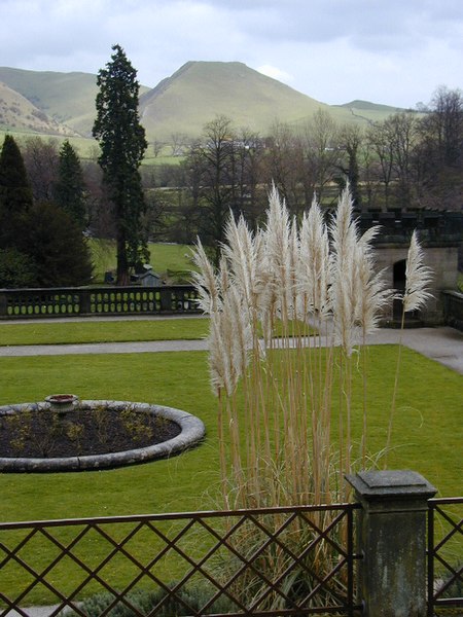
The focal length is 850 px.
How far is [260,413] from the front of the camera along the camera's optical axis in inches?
461

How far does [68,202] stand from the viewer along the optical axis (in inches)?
2131

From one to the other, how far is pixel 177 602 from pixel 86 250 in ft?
114

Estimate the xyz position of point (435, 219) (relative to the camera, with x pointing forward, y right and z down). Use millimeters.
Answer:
(21016, 5056, -2203)

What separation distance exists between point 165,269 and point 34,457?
47056 millimetres

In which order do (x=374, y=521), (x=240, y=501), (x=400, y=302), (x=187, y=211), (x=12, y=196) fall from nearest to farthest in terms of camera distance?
(x=374, y=521) < (x=240, y=501) < (x=400, y=302) < (x=12, y=196) < (x=187, y=211)

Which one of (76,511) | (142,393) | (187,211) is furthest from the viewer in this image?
(187,211)

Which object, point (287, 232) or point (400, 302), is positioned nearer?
point (287, 232)

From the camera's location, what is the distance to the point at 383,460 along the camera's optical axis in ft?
32.7

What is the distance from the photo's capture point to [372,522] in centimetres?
514

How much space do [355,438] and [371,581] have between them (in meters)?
5.65

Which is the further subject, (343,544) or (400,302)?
(400,302)

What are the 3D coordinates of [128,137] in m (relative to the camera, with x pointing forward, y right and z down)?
(41.22, -5.02, -8.32)

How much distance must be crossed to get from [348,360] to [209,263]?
49.0 inches

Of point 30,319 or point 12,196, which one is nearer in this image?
point 30,319

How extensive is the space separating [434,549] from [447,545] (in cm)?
218

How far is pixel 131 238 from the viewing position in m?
42.8

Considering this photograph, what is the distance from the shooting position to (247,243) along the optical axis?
599 centimetres

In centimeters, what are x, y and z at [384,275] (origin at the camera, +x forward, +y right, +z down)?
(2100, 378, -83)

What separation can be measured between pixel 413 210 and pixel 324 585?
19352 mm

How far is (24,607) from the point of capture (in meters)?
6.18

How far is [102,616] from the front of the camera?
504cm

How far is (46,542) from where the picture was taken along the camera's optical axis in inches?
294
